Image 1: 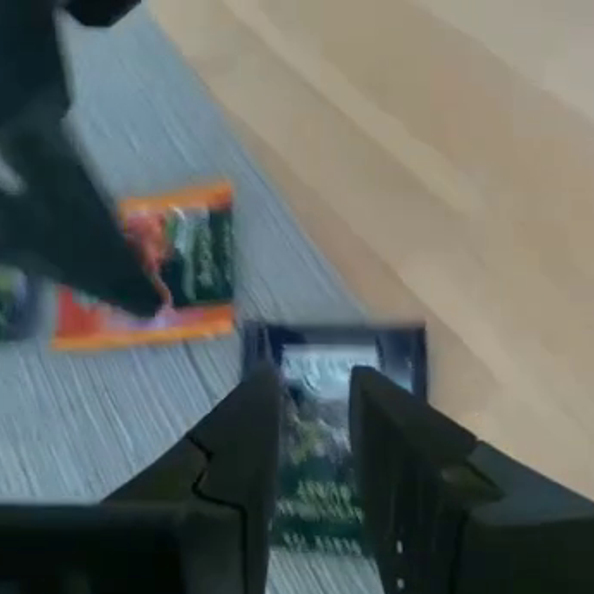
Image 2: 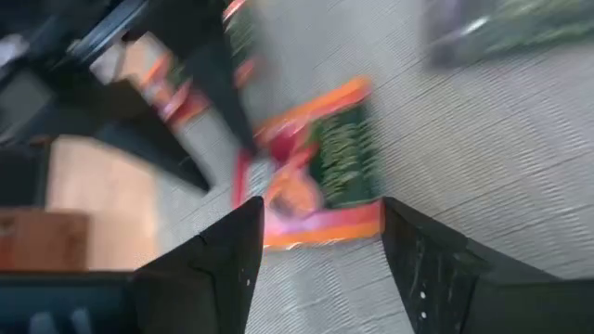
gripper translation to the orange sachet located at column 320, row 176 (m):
0.00 to the left, then 0.01 up, then 0.02 forward
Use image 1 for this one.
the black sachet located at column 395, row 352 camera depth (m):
0.19
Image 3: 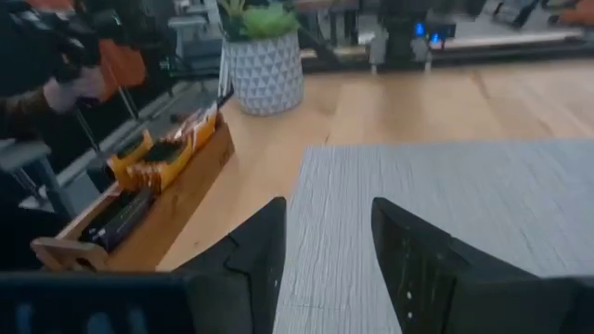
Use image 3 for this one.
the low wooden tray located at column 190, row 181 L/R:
left
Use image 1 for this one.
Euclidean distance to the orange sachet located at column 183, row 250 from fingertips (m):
0.13
